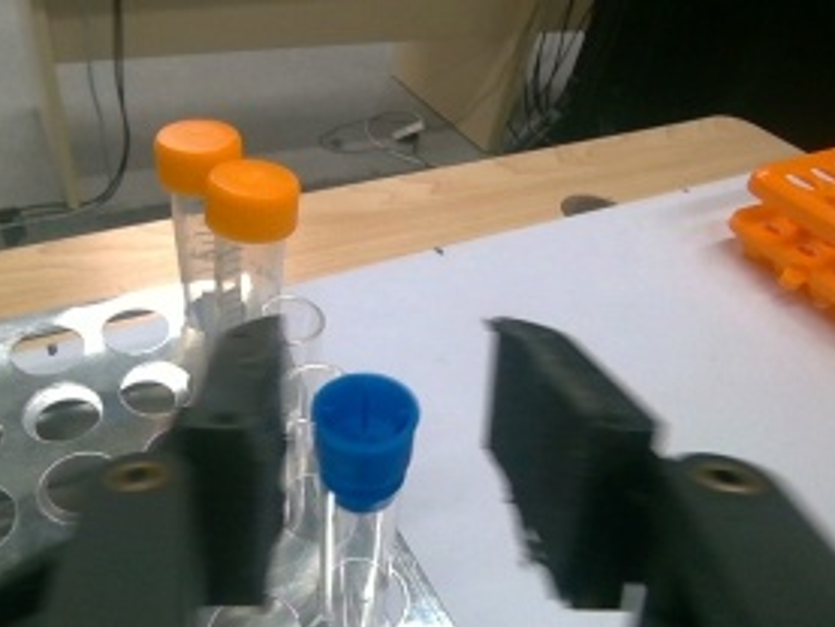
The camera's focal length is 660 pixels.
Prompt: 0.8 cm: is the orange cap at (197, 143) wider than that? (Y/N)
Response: Y

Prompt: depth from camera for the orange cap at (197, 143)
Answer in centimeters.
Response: I'd estimate 15.4 cm.

